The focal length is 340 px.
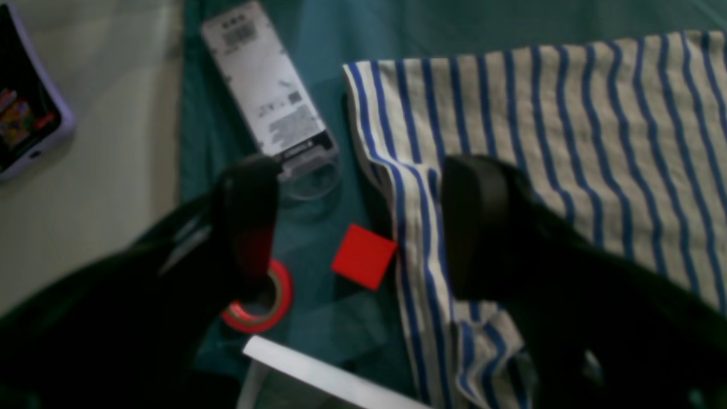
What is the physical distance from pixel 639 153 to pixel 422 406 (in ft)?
0.712

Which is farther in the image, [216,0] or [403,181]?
[216,0]

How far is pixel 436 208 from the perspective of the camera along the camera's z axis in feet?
0.729

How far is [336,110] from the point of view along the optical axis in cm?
24.7

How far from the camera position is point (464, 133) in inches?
9.26

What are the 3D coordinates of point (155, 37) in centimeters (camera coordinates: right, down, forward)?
(-16.1, -13.0, 26.9)

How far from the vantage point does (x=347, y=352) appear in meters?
0.225

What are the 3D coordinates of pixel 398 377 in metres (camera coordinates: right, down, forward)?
(0.023, 0.112, 0.220)

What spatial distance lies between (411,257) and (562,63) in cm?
16.7

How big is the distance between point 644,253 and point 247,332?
0.874ft

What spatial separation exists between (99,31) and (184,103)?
0.335 feet

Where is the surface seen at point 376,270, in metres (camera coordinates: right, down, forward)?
(0.008, 0.040, 0.204)

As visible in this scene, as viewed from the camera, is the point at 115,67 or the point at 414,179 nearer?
the point at 414,179

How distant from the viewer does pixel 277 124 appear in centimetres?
23.1

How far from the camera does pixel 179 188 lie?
249mm

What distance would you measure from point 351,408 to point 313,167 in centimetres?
15.7

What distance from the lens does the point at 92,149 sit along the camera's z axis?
0.855 ft

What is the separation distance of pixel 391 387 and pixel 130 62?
30.6 cm

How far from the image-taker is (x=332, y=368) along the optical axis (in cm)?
20.4

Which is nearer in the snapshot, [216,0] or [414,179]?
[414,179]

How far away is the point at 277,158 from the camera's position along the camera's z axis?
0.748ft
